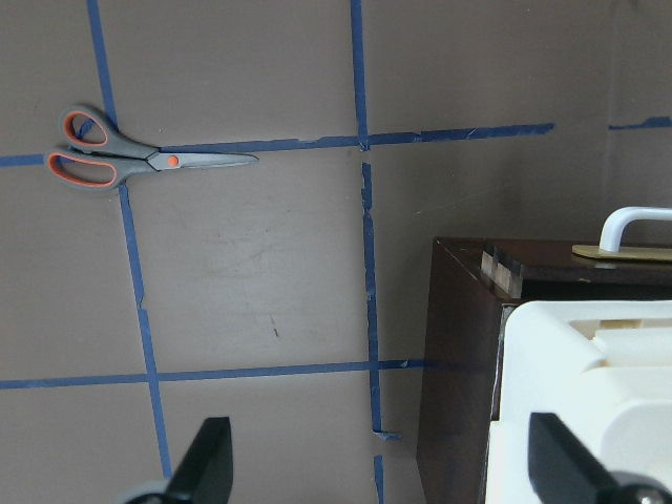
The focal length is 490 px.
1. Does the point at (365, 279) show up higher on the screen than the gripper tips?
yes
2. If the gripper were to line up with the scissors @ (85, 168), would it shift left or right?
left
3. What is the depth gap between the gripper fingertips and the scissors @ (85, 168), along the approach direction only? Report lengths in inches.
13 in
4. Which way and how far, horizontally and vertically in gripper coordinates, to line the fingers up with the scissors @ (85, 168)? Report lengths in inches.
left by 10 in, up by 4 in
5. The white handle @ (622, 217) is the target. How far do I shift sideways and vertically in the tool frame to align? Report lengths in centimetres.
right by 18 cm, up by 6 cm
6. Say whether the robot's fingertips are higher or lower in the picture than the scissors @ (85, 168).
lower
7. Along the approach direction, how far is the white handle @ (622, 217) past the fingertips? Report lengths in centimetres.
17 cm
